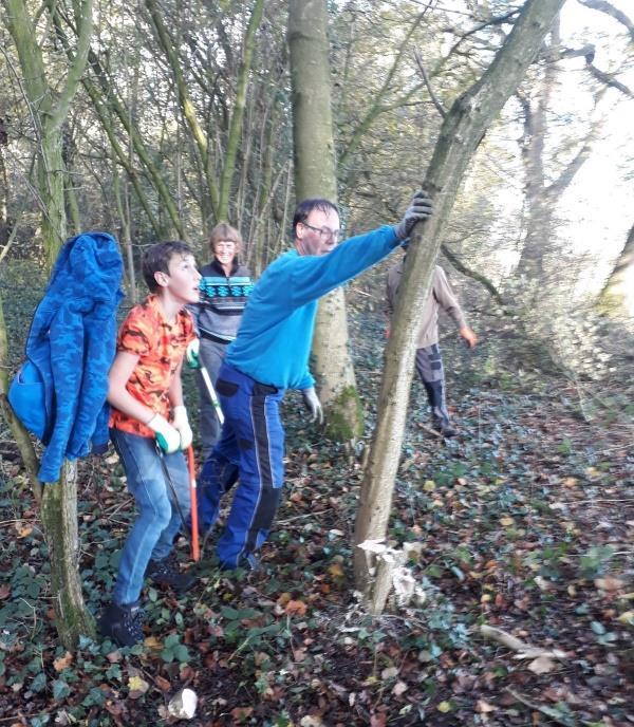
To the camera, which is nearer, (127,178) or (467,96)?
(467,96)

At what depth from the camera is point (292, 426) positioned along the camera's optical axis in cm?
595

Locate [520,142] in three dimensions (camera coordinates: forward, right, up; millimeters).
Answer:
(9453, 2957, 3219)

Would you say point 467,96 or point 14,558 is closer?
point 467,96

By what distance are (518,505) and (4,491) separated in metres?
3.83

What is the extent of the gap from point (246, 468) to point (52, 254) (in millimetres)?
1550

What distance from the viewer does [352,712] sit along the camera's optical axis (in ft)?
9.20

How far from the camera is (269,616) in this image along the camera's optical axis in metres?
3.41

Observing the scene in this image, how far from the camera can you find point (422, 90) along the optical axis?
869 cm

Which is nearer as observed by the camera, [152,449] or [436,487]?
[152,449]

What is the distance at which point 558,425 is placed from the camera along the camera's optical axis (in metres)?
6.09

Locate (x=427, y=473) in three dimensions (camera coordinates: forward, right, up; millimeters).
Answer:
(4992, 848, -848)

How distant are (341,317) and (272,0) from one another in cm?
372

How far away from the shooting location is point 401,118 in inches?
358

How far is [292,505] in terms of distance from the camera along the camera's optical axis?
15.3ft

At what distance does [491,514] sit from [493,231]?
19.8 ft

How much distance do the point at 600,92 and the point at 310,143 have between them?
18.1 feet

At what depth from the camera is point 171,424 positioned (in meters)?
3.71

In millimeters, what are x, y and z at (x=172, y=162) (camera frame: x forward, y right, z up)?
(7992, -1773, 2474)

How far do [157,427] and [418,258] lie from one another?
1523mm

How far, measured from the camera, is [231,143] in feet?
21.1

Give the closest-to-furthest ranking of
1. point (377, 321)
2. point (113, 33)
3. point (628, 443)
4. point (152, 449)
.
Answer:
point (152, 449)
point (628, 443)
point (113, 33)
point (377, 321)

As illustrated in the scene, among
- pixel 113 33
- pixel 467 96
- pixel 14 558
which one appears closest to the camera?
pixel 467 96
